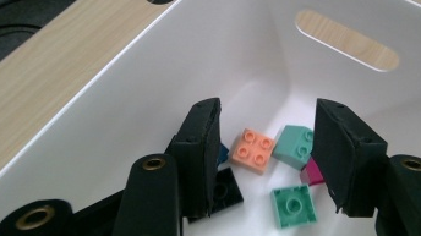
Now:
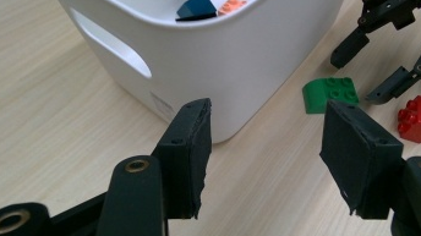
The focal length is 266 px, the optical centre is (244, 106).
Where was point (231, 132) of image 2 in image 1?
out of view
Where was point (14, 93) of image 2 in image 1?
out of view
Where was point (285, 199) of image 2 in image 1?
out of view
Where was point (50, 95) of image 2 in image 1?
out of view
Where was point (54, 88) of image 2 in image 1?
out of view
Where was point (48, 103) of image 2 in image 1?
out of view
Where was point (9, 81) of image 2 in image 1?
out of view
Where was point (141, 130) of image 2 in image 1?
out of view
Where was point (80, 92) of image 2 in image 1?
out of view
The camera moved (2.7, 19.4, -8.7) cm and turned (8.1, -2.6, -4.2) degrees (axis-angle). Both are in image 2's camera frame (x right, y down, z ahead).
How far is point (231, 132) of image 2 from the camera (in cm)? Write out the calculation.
Same point in image 1: out of view, so can't triangulate
Estimated depth ≈ 23.4 cm
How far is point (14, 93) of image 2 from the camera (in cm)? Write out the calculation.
Same point in image 1: out of view, so can't triangulate
Estimated depth ≈ 27.6 cm
